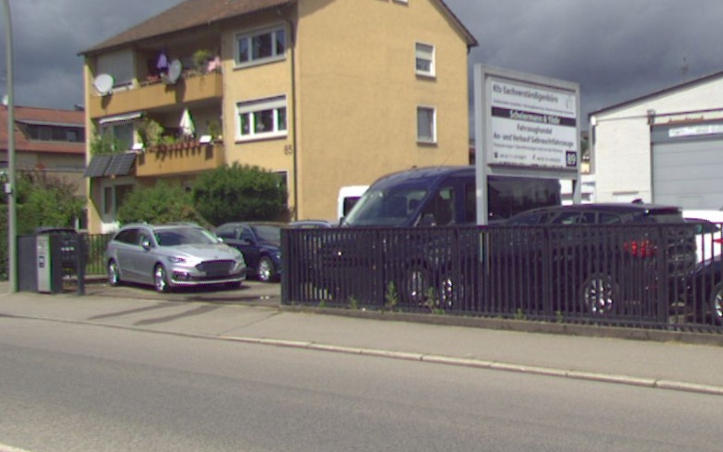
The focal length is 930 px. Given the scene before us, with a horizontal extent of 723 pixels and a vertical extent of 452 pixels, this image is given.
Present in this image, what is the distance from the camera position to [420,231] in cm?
1373

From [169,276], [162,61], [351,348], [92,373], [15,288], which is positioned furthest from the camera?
[162,61]

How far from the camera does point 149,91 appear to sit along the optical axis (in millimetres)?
40317

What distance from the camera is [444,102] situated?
39.7 m

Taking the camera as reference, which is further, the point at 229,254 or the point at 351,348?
the point at 229,254

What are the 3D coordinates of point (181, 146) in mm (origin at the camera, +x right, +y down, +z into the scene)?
(-7124, -3103, 38619)

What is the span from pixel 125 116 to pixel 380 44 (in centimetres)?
1230

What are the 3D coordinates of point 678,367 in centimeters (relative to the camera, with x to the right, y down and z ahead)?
(327, 142, 928)

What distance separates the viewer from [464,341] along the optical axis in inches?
465

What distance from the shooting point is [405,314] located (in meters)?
14.3

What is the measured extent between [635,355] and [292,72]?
25.6 m

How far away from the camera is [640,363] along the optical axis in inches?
376

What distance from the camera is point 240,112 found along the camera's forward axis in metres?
36.7

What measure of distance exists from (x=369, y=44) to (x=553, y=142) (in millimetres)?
22537

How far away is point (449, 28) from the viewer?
3998cm

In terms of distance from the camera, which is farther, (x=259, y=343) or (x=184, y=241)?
(x=184, y=241)

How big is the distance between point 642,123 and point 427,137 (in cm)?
941

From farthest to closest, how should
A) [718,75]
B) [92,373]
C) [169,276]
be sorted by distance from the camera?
[718,75] → [169,276] → [92,373]

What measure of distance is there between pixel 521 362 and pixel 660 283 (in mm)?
2233

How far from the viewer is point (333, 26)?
116 ft

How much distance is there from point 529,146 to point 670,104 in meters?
20.5

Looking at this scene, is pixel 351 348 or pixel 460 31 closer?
pixel 351 348

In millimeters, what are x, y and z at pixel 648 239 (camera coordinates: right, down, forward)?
(3519, 166, 11038)
